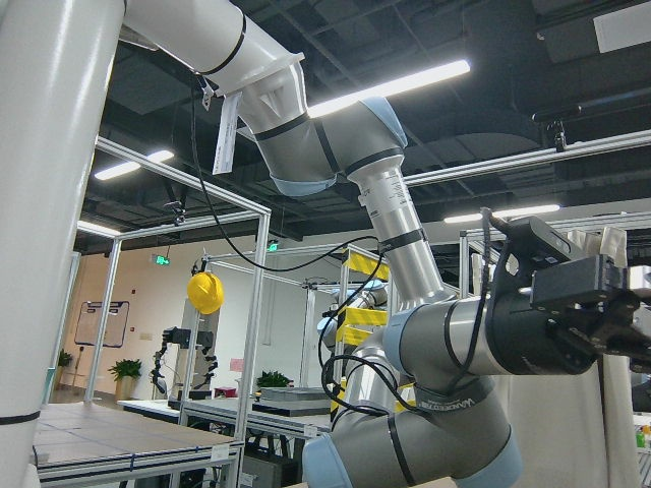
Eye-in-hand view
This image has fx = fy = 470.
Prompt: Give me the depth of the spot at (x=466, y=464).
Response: 52.0 centimeters.

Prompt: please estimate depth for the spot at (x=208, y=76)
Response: 77.5 centimeters.

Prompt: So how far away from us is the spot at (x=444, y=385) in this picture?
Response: 50.6 centimeters.

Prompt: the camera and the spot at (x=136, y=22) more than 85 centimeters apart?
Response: No.

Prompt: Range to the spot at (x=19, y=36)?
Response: 51.2 centimeters.

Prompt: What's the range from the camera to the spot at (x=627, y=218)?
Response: 174.5 centimeters.

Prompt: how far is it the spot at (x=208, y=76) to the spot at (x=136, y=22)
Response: 14.8 centimeters.

